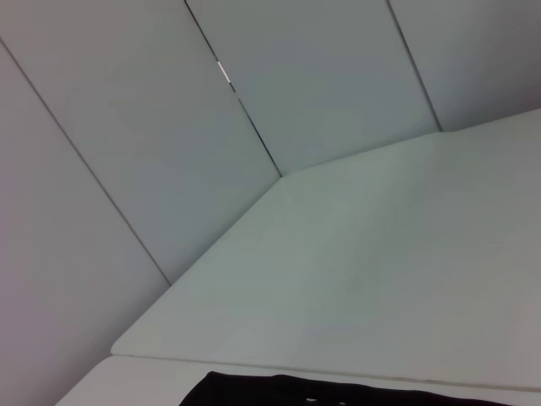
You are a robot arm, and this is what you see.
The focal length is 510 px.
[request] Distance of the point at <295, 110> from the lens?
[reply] Around 1.064 m.
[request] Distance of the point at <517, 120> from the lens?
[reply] Around 0.814 m.
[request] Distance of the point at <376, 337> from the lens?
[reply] Around 0.526 m.
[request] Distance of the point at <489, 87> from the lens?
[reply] Around 0.834 m.
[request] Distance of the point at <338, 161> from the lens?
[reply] Around 1.082 m.
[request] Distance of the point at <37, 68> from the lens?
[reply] Around 0.845 m.
